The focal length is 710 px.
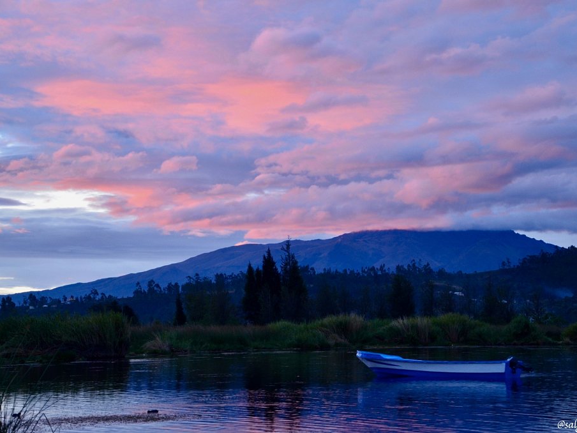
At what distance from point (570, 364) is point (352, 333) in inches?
776

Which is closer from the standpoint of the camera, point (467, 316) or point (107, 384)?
point (107, 384)

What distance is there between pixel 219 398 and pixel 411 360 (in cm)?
904

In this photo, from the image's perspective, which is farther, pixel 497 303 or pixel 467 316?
pixel 497 303

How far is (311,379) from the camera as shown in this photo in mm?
28085

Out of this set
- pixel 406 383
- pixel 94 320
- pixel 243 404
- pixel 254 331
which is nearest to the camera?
pixel 243 404

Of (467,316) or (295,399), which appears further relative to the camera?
(467,316)

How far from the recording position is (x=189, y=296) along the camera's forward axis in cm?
7824

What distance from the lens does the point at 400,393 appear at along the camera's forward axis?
24228 mm

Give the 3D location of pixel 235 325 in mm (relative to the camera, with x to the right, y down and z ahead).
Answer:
(-4019, 8217, 53292)

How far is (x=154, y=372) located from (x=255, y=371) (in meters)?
4.64

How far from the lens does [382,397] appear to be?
23.0m

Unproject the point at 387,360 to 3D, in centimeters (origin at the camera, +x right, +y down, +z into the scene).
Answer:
(407, 590, 2890)

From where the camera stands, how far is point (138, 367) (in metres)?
34.9

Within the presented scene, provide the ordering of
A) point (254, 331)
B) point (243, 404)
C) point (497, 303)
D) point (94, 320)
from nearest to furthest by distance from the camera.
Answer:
point (243, 404)
point (94, 320)
point (254, 331)
point (497, 303)

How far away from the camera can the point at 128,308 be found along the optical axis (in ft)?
219

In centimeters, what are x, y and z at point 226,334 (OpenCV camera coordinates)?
(-421, 807, 4836)

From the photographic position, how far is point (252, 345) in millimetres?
48307

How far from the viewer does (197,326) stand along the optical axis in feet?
162

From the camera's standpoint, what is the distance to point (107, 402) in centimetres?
2260

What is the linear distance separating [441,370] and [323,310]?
164 feet

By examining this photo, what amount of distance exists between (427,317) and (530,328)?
757cm

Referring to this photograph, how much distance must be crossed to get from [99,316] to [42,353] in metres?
3.68
